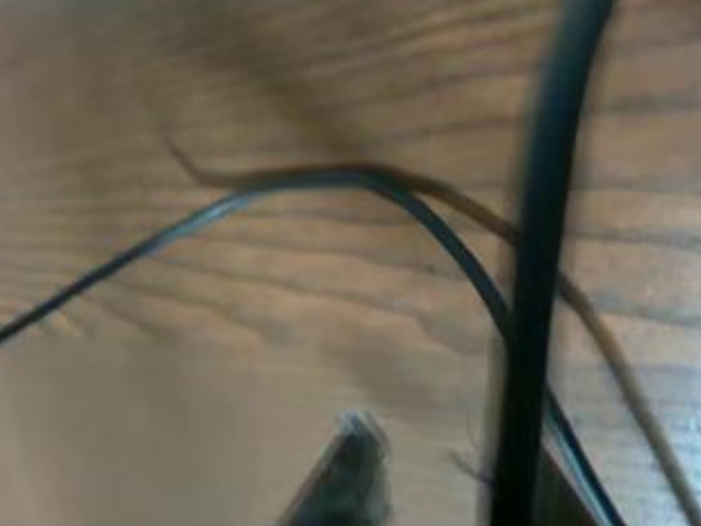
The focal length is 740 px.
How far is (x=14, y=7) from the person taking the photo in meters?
0.37

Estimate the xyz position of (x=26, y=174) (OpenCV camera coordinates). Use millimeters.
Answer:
(-171, -48, 408)

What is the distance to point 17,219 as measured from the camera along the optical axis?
0.43 meters

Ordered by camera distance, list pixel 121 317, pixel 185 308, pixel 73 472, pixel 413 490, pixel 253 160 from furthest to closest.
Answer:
pixel 73 472 > pixel 121 317 > pixel 185 308 > pixel 253 160 > pixel 413 490

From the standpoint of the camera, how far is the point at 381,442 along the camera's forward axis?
244 mm

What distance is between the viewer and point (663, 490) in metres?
0.17

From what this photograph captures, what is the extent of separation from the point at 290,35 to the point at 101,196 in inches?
6.23

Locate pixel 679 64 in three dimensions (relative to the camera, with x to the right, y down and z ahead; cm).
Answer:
(6.8, -4.1, 14.6)

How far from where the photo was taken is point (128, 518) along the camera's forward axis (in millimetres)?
414

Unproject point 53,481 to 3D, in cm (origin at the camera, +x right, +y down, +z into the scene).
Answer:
(-18.4, 13.6, 48.6)

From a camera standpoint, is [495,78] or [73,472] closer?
[495,78]

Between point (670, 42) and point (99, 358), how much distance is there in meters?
0.33

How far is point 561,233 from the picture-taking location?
6.93 inches

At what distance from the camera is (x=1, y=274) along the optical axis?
0.47 m

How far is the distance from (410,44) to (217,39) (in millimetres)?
90

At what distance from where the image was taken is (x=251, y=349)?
0.943ft

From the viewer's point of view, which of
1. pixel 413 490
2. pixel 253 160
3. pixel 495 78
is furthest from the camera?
pixel 253 160

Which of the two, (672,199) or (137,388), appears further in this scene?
(137,388)

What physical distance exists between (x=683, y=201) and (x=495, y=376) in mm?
74

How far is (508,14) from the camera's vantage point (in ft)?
0.57

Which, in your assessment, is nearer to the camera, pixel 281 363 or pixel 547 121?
pixel 547 121

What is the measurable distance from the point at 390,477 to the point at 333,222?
0.281 feet

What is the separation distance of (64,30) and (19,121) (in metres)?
0.08
